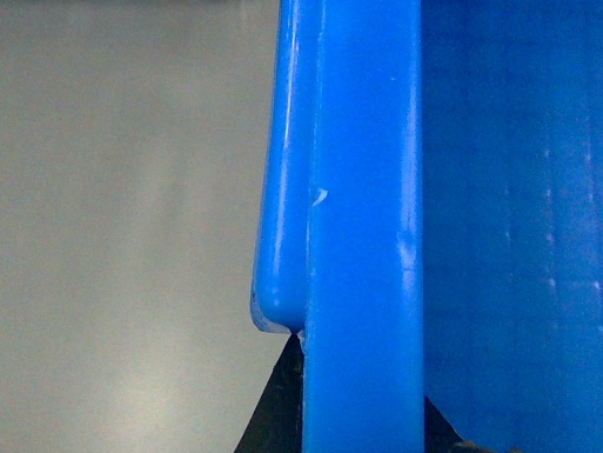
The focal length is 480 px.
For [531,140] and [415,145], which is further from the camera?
[531,140]

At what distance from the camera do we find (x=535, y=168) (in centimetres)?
23.5

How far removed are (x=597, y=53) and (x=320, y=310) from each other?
260 millimetres

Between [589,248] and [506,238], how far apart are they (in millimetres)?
40

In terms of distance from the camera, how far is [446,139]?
23.7cm

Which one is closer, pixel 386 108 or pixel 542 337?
pixel 386 108

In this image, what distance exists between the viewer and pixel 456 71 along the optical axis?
9.66 inches

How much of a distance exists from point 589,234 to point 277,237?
0.210m

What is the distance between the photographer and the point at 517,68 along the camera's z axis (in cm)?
24.7

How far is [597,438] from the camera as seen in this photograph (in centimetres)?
20.8

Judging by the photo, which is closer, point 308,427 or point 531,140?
point 308,427

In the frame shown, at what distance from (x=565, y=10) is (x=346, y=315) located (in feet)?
0.869

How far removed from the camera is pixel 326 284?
64 millimetres

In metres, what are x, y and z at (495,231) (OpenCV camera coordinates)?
(0.090, 0.002, 0.225)

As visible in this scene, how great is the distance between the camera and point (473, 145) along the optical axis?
0.236 m

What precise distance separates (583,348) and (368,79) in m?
0.203

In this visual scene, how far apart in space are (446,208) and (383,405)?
7.08 inches

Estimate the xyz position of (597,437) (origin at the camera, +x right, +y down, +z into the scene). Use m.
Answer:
(0.129, 0.092, 0.208)

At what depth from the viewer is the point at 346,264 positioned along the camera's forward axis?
0.064 meters

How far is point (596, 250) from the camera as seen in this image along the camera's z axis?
0.739 feet

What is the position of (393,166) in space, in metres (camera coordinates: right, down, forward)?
(0.013, -0.008, 0.066)
